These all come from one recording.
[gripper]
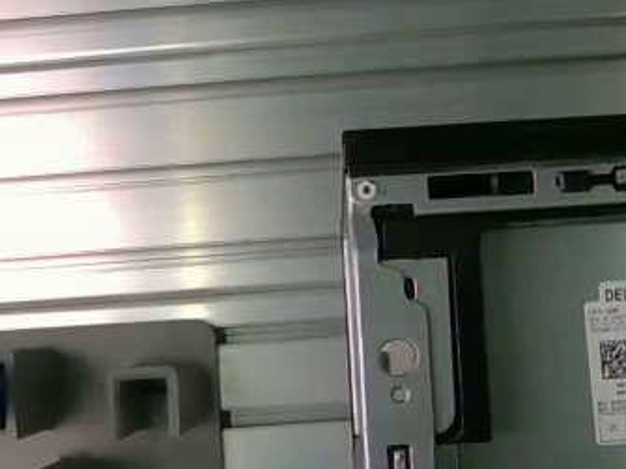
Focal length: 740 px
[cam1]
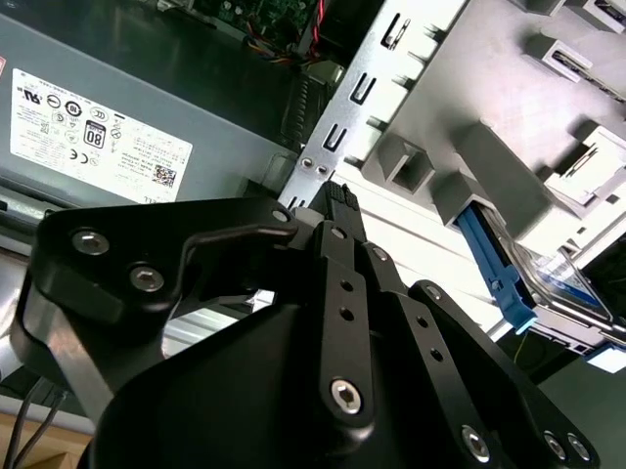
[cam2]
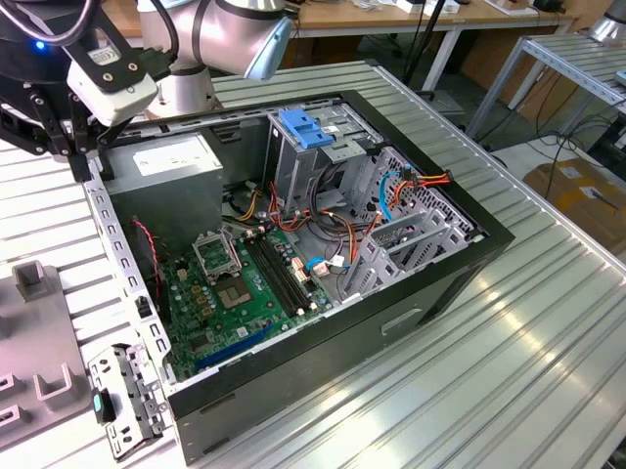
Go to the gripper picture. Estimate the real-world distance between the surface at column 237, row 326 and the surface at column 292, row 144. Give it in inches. About 3.6 in.
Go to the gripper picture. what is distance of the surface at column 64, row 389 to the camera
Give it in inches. About 13.7 in.
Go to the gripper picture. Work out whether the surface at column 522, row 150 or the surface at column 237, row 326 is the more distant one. The surface at column 237, row 326.
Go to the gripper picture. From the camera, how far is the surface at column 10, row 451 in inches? About 13.5 in.
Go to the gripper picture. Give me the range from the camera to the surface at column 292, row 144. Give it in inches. About 14.2 in.
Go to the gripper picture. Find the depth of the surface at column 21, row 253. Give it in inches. About 14.2 in.
